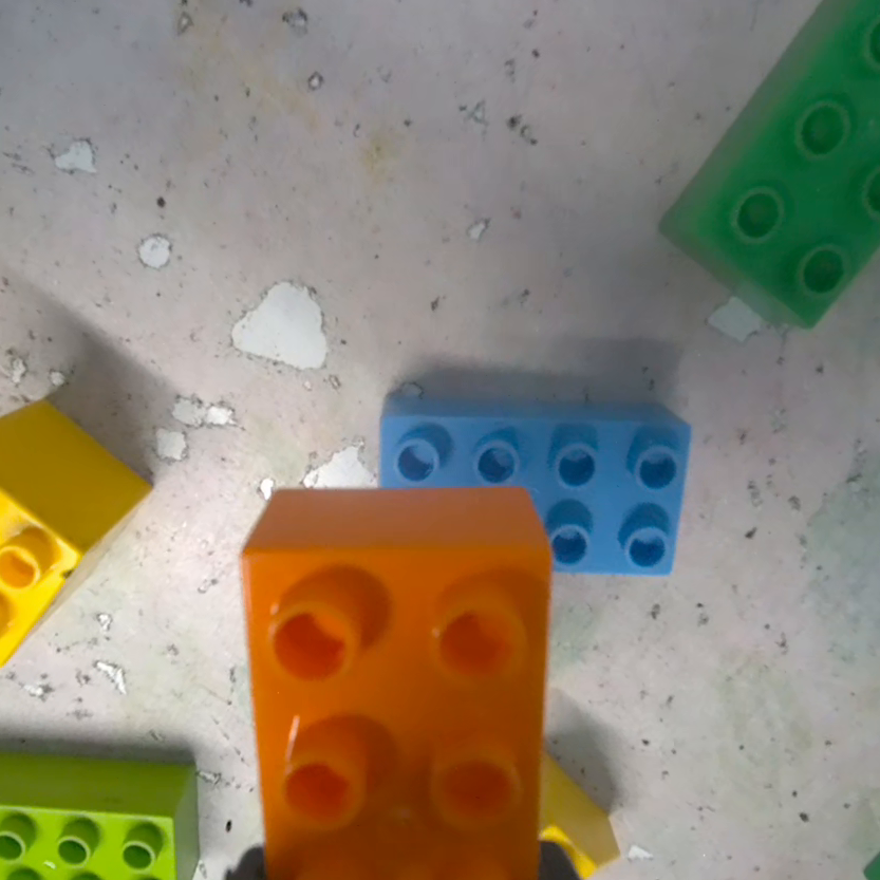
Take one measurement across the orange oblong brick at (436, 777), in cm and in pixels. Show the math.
Actual size ~ 3.0 cm
Edge pixels: (259, 779), (539, 776)
Size in the image = sqrt((539 - 259)**2 + (779 - 776)**2) = 280 px
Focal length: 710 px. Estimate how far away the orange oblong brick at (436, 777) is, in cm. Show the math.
Depth = focal length * actual size / size in the image = 710 * 3.0 / 280 = 7.6 cm
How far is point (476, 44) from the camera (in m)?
0.143
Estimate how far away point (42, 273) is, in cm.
15.8
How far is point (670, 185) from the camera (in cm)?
15.0
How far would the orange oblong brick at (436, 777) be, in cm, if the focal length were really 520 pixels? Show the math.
Depth = focal length * actual size / size in the image = 520 * 3.0 / 280 = 5.6 cm
